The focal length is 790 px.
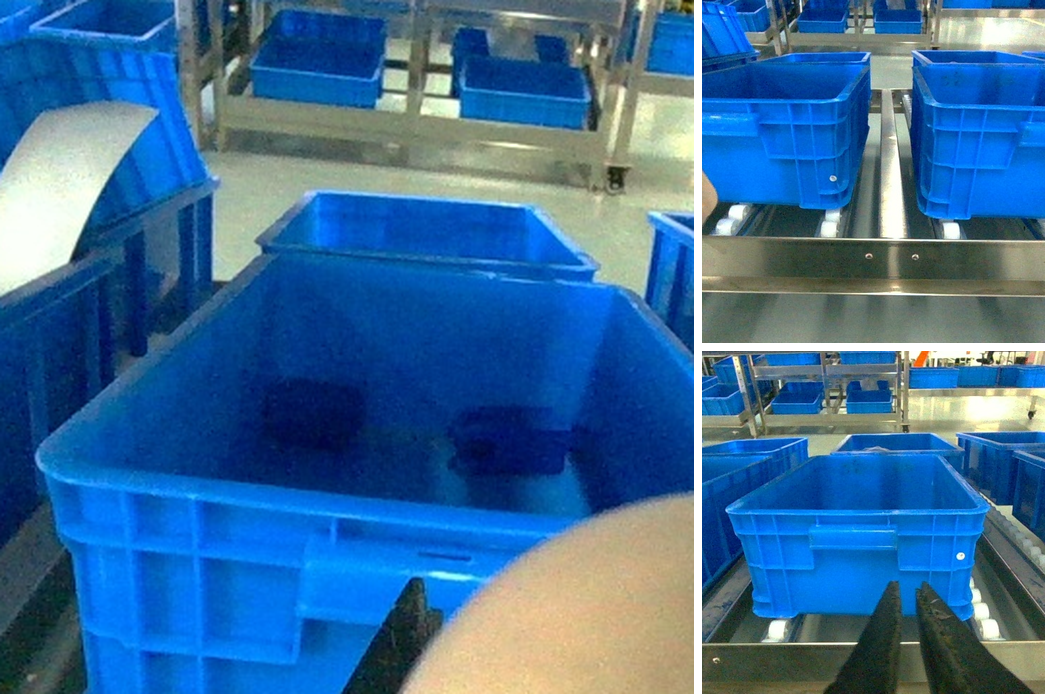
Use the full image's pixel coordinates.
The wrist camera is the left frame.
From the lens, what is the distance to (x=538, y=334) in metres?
0.677

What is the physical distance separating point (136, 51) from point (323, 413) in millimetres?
485

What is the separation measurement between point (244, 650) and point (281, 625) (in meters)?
0.019

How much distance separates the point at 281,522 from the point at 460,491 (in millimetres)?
366

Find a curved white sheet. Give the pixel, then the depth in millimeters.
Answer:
(51,187), 635 millimeters

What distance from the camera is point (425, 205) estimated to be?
3.433ft

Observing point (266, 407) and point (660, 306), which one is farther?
point (660, 306)

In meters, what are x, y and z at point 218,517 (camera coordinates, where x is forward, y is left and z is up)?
(0.296, 0.048, -0.064)

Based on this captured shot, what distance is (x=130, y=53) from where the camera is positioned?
88.5 cm

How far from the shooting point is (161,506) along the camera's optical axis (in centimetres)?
29.8

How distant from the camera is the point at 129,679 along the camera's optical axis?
33.0 centimetres

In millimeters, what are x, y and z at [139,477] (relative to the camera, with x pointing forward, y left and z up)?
(295, 77, -49)

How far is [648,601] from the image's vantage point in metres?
0.067

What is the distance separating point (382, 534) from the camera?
28.6 centimetres

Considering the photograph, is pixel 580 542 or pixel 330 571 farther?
pixel 330 571

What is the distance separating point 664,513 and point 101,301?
622 millimetres

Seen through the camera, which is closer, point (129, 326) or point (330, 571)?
point (330, 571)

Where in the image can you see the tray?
(352, 690)

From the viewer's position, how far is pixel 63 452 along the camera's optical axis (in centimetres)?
31.1
